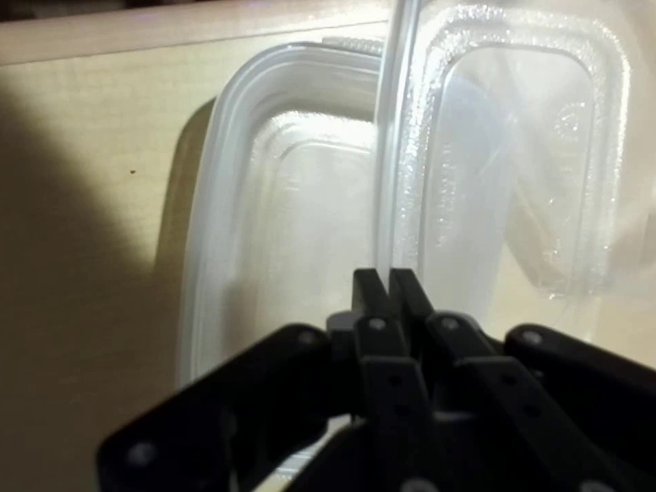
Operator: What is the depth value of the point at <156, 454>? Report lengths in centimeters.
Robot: Close to 8.2 cm.
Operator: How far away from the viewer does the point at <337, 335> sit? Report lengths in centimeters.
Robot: 13.2 cm or so.
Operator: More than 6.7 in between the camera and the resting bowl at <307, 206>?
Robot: yep
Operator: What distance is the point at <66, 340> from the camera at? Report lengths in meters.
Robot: It's roughly 0.288 m from the lens.
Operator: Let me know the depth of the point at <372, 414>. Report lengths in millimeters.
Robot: About 88 mm from the camera.
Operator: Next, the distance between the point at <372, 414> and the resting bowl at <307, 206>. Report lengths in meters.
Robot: Approximately 0.223 m.
